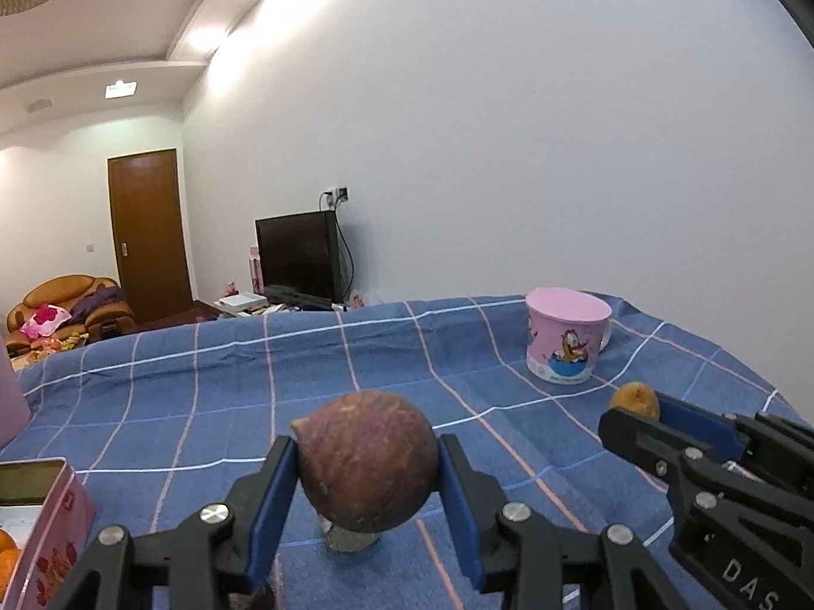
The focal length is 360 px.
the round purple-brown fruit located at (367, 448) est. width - 43 mm
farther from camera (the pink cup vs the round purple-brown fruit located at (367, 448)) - the pink cup
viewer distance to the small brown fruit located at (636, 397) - 116 mm
